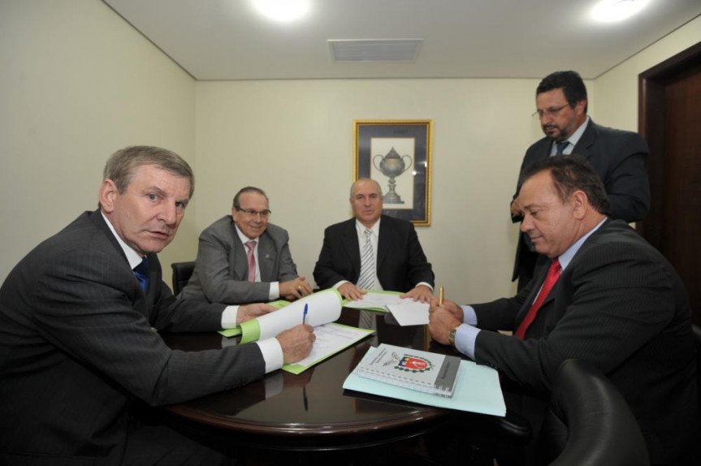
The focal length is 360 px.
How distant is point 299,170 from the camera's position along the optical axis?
12.2 ft

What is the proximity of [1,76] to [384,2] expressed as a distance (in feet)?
6.84

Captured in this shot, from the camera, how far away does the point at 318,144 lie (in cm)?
370

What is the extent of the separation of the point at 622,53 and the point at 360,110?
2.27m

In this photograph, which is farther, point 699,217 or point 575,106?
point 699,217

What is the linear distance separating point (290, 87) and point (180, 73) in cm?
101

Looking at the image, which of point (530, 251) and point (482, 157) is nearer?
point (530, 251)

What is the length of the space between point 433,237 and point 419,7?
2.07 metres

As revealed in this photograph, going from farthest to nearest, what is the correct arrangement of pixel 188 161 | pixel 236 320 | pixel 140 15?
pixel 188 161, pixel 140 15, pixel 236 320

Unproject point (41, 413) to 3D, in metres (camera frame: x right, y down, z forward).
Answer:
(-0.77, 0.45, 0.90)

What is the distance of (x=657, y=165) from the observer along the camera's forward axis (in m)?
2.89

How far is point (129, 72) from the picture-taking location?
8.59ft

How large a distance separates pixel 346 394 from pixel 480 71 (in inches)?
133

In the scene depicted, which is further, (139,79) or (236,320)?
(139,79)

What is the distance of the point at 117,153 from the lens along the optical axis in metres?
1.13

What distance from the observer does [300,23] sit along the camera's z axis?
2566 millimetres

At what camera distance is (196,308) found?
146cm

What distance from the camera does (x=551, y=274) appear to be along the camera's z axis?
1.39 metres

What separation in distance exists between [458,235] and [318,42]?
7.25ft

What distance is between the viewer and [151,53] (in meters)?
2.87

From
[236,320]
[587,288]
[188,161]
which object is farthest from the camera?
[188,161]

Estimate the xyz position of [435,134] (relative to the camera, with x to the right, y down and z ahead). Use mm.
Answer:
(857, -991, 3641)

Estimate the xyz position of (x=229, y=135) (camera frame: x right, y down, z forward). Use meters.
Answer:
(-1.25, -1.00, 3.73)
